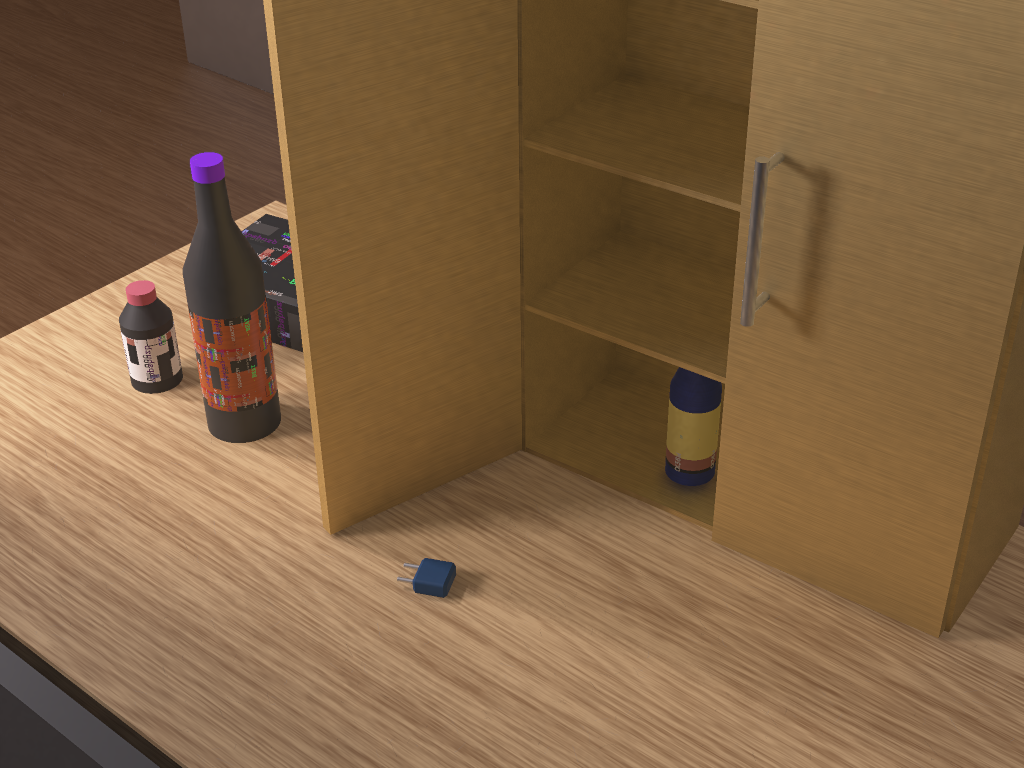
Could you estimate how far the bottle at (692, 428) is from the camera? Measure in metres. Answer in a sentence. In camera coordinates, the bottle at (692, 428) has a depth of 1.39 m.
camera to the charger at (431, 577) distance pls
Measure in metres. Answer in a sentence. Looking through the camera, the charger at (431, 577) is about 1.31 m away.
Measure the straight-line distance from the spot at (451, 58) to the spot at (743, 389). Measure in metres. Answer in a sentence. A string stretched from the spot at (451, 58) to the spot at (743, 389) would measure 0.37 m.
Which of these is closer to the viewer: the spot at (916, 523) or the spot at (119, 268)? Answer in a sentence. Between the spot at (916, 523) and the spot at (119, 268), the one closer to the camera is the spot at (916, 523).
